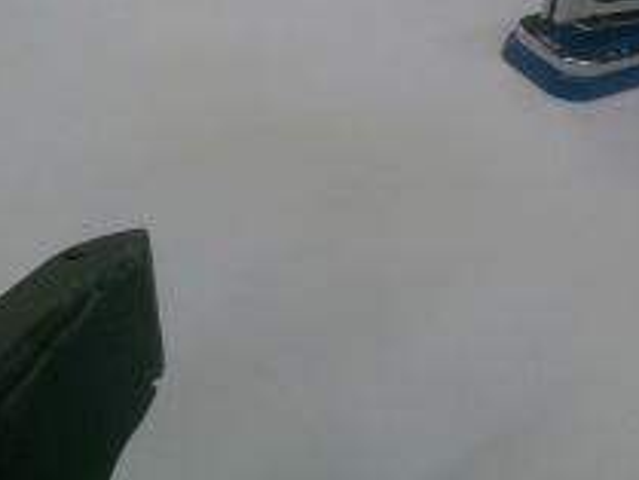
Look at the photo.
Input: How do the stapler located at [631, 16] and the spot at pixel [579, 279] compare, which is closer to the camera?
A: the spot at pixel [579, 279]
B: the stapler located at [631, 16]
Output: A
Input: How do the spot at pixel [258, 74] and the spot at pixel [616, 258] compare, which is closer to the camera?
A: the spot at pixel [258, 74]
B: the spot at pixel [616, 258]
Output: B
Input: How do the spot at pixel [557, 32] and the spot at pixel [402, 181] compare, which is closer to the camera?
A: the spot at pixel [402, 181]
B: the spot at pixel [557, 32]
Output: A
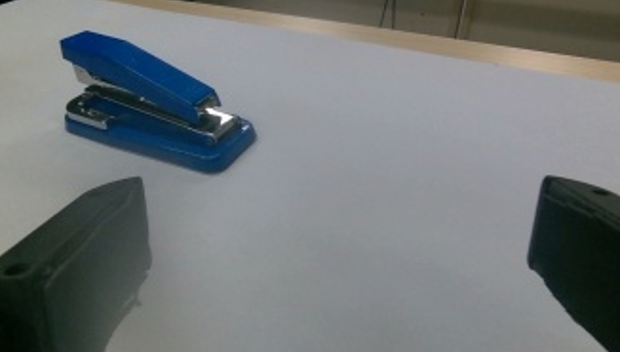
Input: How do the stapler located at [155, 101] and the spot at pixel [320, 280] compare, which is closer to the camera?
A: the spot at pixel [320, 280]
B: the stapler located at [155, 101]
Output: A
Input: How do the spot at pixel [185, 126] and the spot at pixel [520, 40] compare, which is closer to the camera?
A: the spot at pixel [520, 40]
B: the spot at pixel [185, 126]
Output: B
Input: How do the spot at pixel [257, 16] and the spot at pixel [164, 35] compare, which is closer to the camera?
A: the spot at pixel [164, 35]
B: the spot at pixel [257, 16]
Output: A
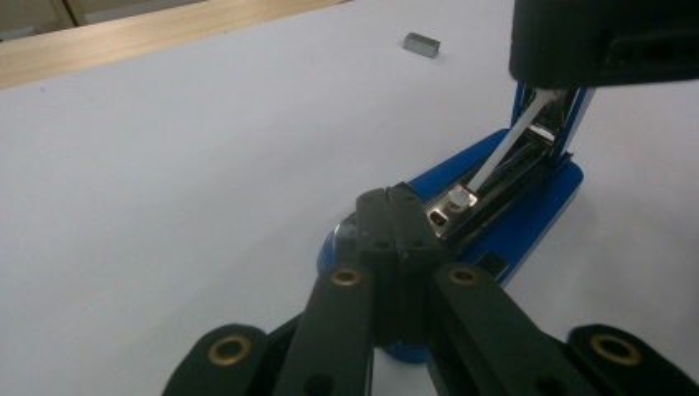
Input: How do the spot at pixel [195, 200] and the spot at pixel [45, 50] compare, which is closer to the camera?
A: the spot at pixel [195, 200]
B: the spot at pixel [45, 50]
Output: A
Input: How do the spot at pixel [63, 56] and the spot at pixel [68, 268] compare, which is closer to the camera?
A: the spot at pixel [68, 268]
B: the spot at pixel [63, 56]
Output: A
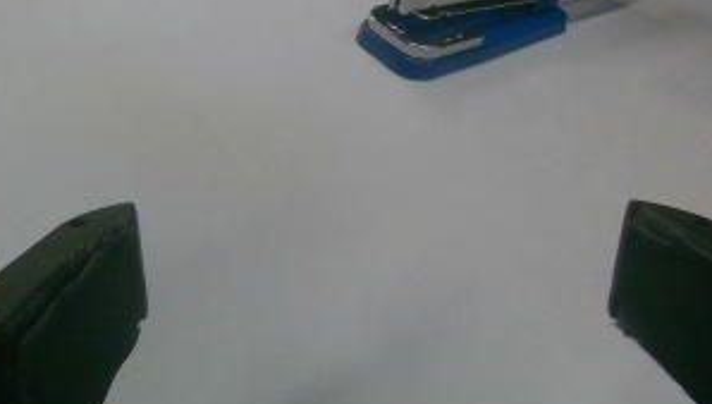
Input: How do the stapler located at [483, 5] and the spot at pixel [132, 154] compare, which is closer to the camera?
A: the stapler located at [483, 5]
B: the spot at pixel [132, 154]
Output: B
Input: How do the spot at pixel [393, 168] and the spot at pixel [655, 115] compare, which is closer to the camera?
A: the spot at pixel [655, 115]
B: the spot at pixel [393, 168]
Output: B
